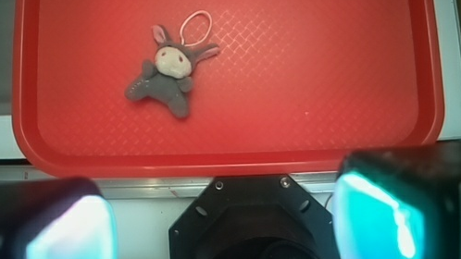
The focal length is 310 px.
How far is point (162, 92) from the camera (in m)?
0.267
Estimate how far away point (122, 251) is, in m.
0.280
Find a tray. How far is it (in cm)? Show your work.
Position in the image: (317, 104)
Edge pixels: (15, 28), (434, 18)
Size in the image = √((434 − 15)² + (28 − 18)²) = 419 px
Actual size ≈ 40.9 cm
Depth = focal length × actual size / size in the image = 310 × 40.9 / 419 = 30.3 cm
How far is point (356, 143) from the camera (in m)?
0.285
